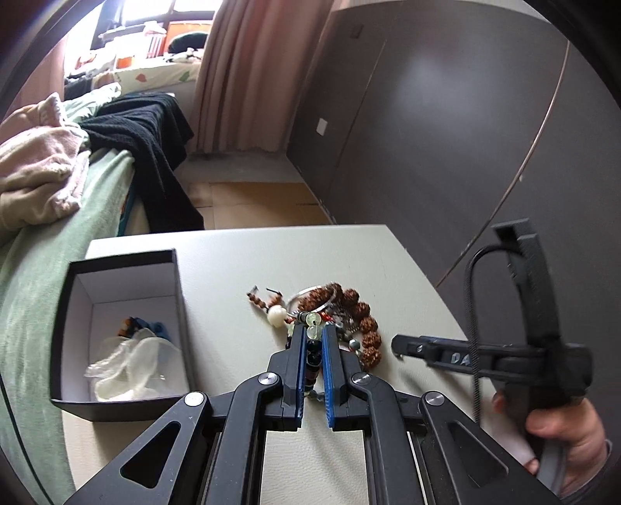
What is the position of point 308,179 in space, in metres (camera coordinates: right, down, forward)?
(-0.024, -0.539, 1.350)

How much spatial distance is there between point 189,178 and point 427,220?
1184 millimetres

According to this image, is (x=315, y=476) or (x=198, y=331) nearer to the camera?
(x=315, y=476)

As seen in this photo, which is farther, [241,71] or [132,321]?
[241,71]

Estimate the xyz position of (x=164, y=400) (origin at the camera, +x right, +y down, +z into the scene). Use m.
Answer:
(-0.079, 0.070, 0.096)

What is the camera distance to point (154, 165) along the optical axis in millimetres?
490

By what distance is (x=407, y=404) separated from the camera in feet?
0.224

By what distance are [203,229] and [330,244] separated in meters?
0.745

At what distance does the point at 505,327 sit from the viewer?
17.90 inches

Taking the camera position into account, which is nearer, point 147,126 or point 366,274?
point 366,274

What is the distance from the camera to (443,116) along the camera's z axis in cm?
53.8

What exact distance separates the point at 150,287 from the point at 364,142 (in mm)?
960

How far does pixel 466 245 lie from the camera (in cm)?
56.0

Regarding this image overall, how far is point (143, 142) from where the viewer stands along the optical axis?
1.392 ft

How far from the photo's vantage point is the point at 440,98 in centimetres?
52.5

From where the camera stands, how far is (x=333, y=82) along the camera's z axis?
0.986 m

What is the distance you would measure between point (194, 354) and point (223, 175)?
1.279 m

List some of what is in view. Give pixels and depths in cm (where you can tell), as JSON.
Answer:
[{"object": "open black box", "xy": [179, 295], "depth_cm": 15.3}, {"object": "beaded bracelet", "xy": [313, 352]}, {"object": "table", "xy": [233, 280], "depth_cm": 23.2}]
